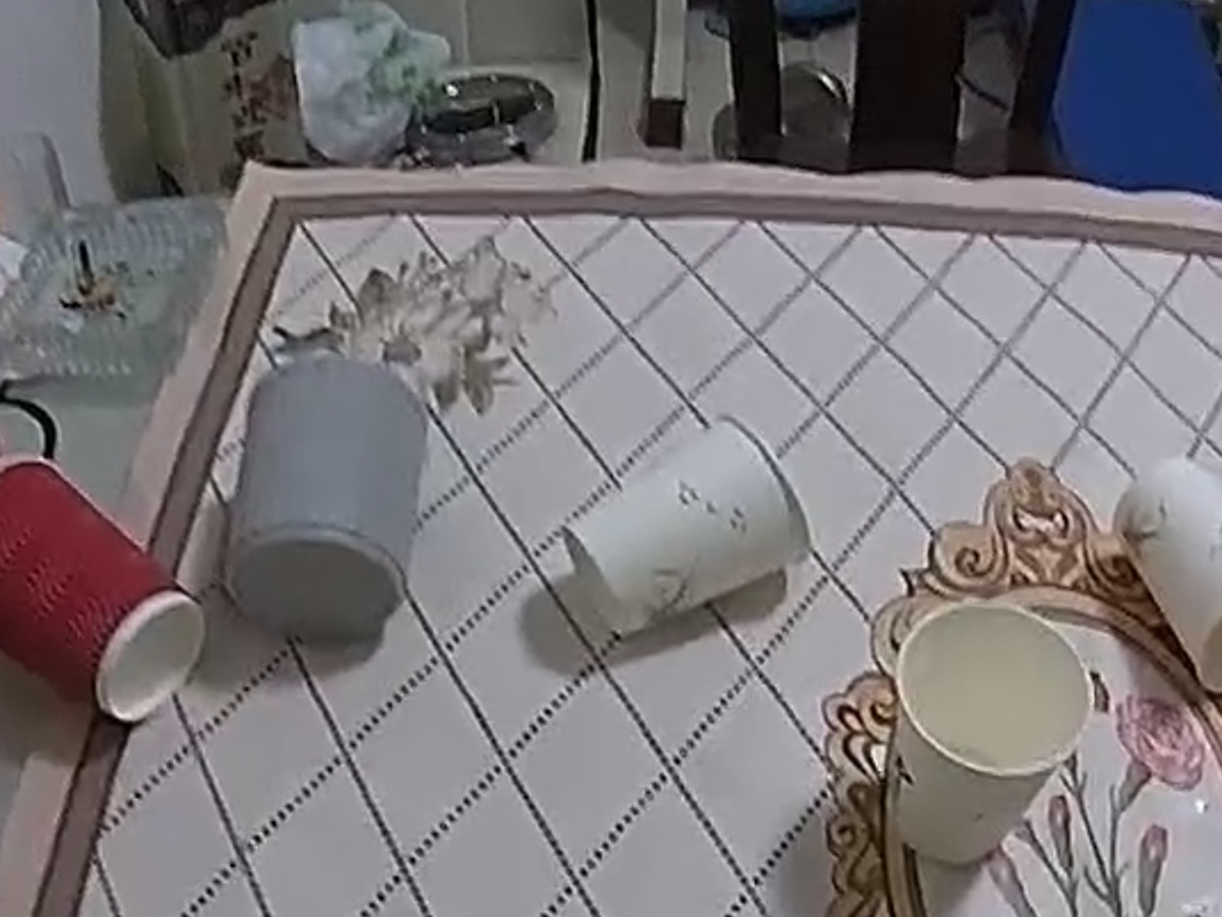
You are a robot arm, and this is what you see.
> After a horizontal flip of the picture, would the white paper cup at column 995, row 685 sit further to the right or left than the grey cup at column 324, row 509?
left
> If the frame were rotated by two half-turns, where would the grey cup at column 324, row 509 sit relative to the white paper cup at column 995, row 685, right or left?
left
